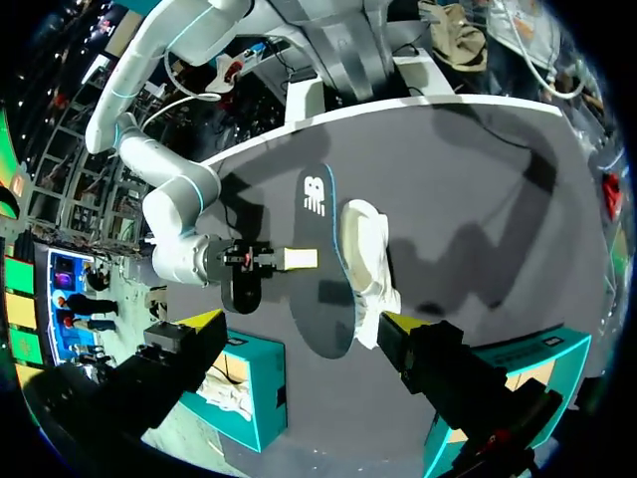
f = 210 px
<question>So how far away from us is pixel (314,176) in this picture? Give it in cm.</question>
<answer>~28.1 centimetres.</answer>
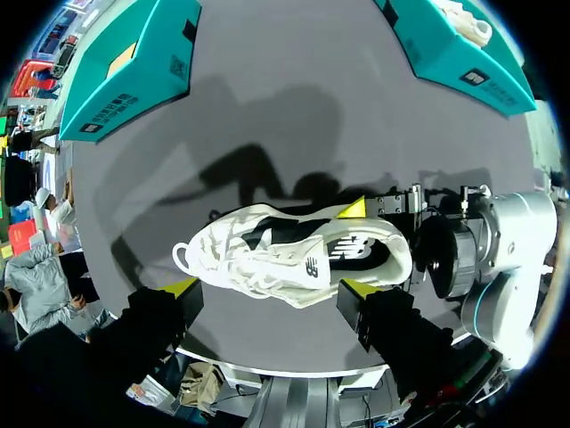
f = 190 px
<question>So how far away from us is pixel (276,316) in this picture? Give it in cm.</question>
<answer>~30.4 centimetres.</answer>
